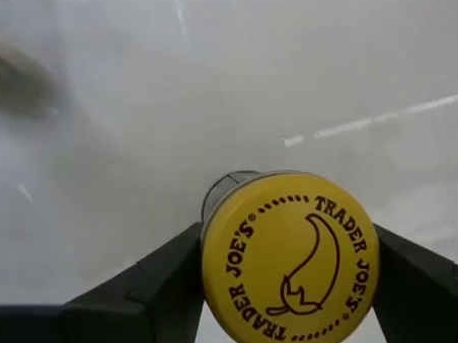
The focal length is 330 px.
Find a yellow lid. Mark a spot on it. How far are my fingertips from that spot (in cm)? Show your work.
Where the fingertips would meet: at (285, 237), depth ≈ 11.0 cm
Yellow lid: at (288, 262), depth ≈ 8.2 cm
Ahead = object depth - fingertip depth = 8.2 - 11.0 = -2.8 cm
Right of the fingertips ≈ -0.2 cm
Down from the fingertips ≈ 0.2 cm
Distance = √(ahead² + right² + down²) = √((-2.8)² + (-0.2)² + 0.2²) = 2.8 cm
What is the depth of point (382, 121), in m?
0.256
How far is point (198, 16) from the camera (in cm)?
25.1
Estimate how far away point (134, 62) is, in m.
0.246
